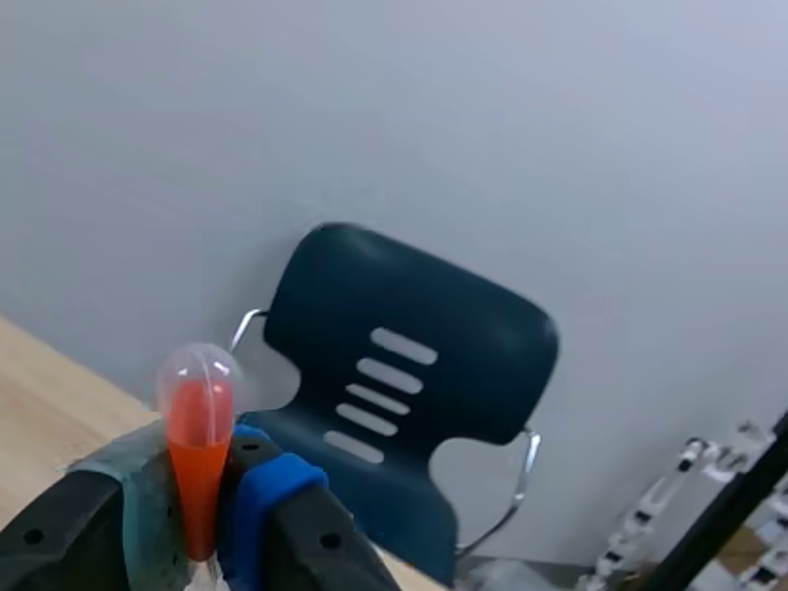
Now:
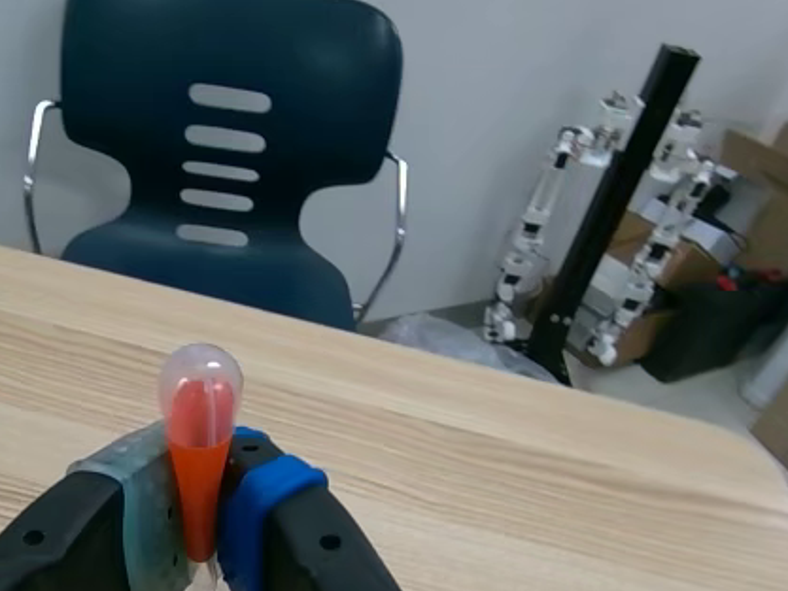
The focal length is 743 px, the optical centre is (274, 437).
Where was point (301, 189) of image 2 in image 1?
[441, 433]
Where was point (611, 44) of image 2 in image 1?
[753, 381]
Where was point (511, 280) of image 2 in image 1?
[612, 557]
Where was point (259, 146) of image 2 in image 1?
[417, 389]
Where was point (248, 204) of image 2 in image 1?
[392, 430]
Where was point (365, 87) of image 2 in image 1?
[520, 371]
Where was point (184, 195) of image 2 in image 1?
[340, 408]
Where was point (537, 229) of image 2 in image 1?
[648, 519]
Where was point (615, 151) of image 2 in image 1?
[738, 472]
